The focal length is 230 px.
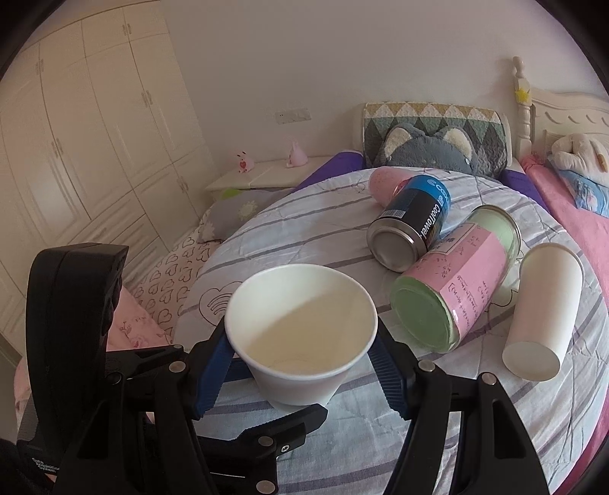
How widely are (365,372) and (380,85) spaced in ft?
4.084

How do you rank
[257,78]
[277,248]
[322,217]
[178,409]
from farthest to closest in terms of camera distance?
1. [257,78]
2. [322,217]
3. [277,248]
4. [178,409]

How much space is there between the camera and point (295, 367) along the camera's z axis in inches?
5.60

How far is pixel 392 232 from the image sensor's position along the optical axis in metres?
0.193

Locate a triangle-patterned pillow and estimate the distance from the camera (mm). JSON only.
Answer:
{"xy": [434, 114], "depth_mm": 738}

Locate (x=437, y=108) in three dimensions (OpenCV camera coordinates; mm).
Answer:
(606, -675, 739)

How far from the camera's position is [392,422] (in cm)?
11.9

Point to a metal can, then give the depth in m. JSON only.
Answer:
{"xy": [411, 229], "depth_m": 0.182}

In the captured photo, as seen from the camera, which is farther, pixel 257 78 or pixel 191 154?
pixel 191 154

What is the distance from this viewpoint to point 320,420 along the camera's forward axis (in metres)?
0.112

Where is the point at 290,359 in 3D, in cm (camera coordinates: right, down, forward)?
(-0.7, 6.5, 14.7)

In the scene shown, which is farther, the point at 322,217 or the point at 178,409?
the point at 322,217

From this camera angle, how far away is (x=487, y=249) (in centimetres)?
13.2

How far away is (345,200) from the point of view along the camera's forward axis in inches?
13.90

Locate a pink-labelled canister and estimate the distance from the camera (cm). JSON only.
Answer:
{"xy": [457, 289], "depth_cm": 12.1}

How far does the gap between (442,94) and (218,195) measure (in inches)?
59.45

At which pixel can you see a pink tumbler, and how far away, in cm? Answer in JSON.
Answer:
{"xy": [385, 185], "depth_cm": 27.5}

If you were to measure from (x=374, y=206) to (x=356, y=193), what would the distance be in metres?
0.054

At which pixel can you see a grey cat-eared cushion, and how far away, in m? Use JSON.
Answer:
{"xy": [426, 150], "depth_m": 0.712}

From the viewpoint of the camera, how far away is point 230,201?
1.224 m

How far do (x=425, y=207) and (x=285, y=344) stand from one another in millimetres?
175

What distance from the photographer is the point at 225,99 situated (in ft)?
4.477
